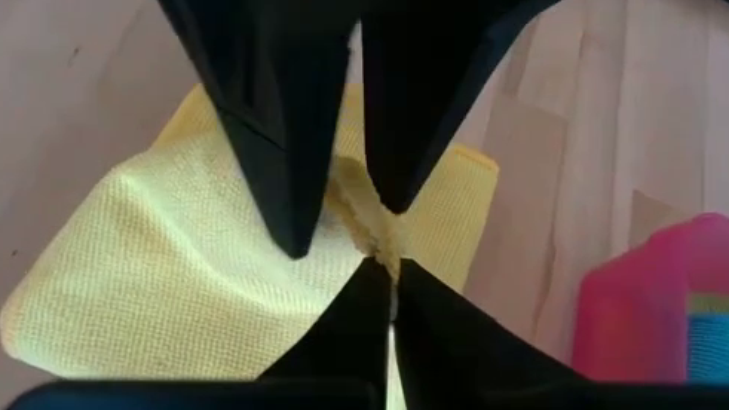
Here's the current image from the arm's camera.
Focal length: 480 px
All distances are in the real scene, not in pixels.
Prompt: How distant is the spot at pixel (18, 67) from the spot at pixel (28, 260)?
Response: 0.089 m

Prompt: Answer this for the image: the spot at pixel (673, 204) closer to the camera than the spot at pixel (18, 67)? (yes/no)
Response: no

Prompt: From this vantage point, how far off is the spot at pixel (621, 262)?
Response: 0.235 m

Prompt: If I'm looking through this camera, how far away is the spot at pixel (28, 260)?
Response: 0.180 m

Prompt: Estimate the distance from the camera to the spot at pixel (386, 141).
Response: 0.133 m

Prompt: What's the length of the vector from the spot at pixel (677, 248) to the spot at pixel (673, 204)?
Response: 0.107 m

Prompt: Let me know the depth of the spot at pixel (23, 323).
Response: 0.163 m

Prompt: The spot at pixel (386, 141) is how far from the spot at pixel (621, 262)?
Response: 0.161 m

